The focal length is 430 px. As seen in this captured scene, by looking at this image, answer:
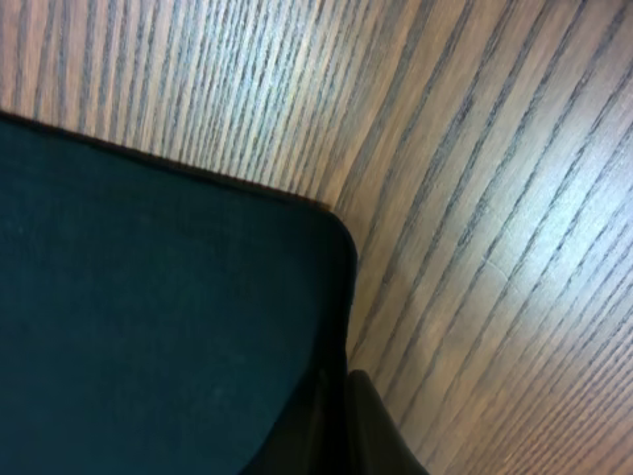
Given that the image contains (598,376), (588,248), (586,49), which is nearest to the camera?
(586,49)

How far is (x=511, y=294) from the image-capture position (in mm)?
150

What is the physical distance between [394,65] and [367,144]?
2.4cm

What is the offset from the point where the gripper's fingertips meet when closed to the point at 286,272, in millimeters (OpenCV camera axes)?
(-14, -22, 59)

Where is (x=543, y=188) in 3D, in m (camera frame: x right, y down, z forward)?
(0.072, -0.016, 0.132)

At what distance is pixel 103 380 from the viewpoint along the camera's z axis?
188 mm

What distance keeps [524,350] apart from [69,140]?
17.7 centimetres

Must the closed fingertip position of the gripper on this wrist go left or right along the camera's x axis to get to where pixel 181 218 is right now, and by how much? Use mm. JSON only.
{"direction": "left", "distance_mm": 50}

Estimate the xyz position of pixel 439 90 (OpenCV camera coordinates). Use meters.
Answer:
(0.036, -0.043, 0.124)

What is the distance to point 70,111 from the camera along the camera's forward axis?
13.9 centimetres

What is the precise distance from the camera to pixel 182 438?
0.200 m

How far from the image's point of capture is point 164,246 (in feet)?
0.507

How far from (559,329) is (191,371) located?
0.479ft

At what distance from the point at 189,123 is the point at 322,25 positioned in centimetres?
5.1

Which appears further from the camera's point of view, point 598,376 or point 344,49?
point 598,376

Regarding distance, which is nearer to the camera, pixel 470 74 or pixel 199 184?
pixel 470 74

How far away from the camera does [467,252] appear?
144 millimetres

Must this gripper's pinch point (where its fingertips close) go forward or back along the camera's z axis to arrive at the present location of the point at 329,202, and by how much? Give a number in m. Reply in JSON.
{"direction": "forward", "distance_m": 0.048}

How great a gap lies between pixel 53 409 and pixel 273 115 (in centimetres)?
17.2

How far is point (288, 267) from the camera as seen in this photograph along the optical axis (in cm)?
15.3

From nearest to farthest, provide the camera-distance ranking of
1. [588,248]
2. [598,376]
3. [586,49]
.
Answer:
[586,49] → [588,248] → [598,376]

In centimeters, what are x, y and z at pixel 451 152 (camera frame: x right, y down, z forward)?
(4.2, -2.6, 13.1)

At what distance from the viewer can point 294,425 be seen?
67 mm

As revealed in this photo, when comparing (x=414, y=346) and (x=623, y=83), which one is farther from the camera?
(x=414, y=346)

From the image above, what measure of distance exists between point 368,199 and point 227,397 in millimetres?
108

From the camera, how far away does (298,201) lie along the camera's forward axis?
0.470 feet

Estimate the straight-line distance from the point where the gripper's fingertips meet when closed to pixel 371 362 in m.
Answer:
0.078
